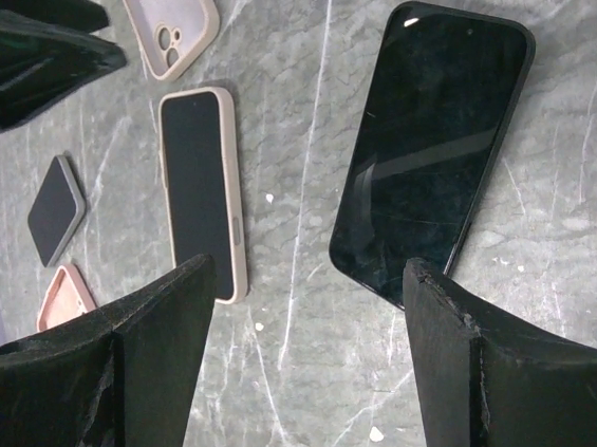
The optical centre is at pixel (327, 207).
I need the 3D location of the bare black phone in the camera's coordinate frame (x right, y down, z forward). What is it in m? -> (0.051, -0.029, 0.216)
